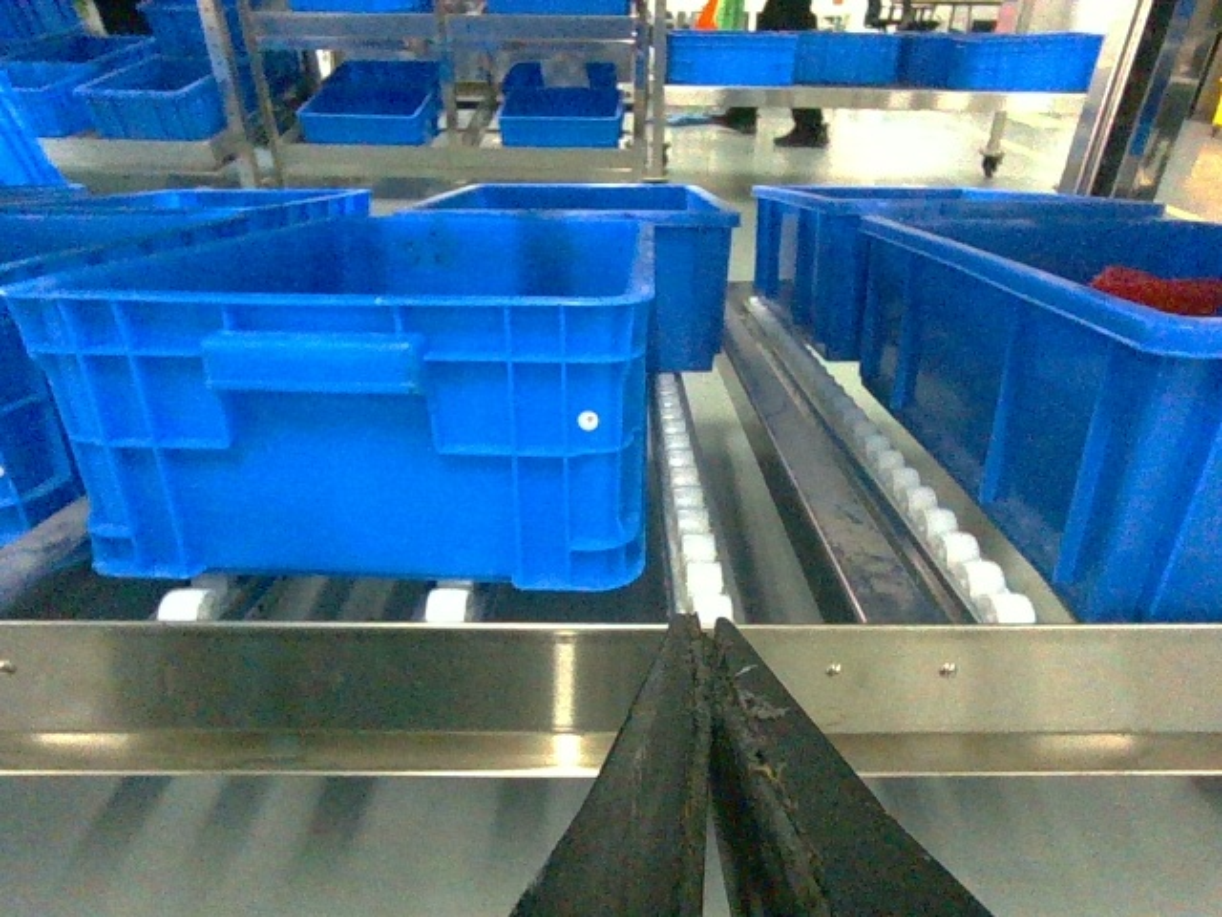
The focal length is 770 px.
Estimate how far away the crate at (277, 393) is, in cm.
39.3
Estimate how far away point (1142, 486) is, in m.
0.379
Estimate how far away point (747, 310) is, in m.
1.157
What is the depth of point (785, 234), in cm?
102.5
